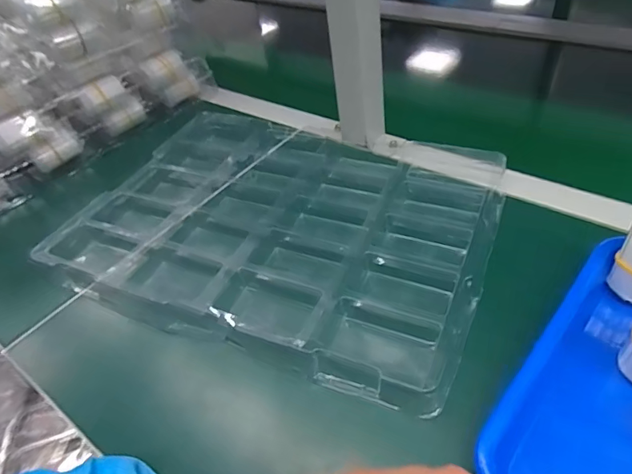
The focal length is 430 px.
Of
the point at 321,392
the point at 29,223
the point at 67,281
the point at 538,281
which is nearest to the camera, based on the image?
the point at 321,392

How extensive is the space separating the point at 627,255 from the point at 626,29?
1.15 metres

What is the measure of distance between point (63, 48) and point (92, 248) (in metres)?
0.26

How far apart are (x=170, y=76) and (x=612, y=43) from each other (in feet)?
3.87

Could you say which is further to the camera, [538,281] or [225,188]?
[225,188]

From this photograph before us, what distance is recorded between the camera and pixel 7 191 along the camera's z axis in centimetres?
56.1

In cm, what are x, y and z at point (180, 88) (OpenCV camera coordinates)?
(-20.4, -22.6, 68.2)

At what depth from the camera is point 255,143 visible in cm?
57.5

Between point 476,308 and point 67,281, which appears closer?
point 476,308

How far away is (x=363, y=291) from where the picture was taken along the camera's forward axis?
38.2 cm

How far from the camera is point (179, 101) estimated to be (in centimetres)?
69.2

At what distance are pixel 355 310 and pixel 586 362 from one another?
0.18 metres

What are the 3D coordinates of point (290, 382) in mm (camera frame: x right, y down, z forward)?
(-18, 110, 330)

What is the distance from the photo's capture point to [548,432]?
0.27 metres

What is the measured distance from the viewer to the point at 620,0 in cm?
107.6

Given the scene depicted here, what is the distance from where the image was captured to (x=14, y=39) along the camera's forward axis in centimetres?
51.7

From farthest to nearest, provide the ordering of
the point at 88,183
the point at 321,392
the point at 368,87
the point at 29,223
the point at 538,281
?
the point at 88,183 > the point at 29,223 > the point at 368,87 > the point at 538,281 > the point at 321,392

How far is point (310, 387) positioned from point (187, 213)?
0.833 ft

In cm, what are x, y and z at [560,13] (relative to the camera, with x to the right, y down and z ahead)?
(67.2, -61.3, 113.6)

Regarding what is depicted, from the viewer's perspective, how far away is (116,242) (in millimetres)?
494

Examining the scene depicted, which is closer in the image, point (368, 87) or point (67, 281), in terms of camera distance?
point (67, 281)

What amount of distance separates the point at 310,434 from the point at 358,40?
0.37m

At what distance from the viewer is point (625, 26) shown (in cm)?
109.8
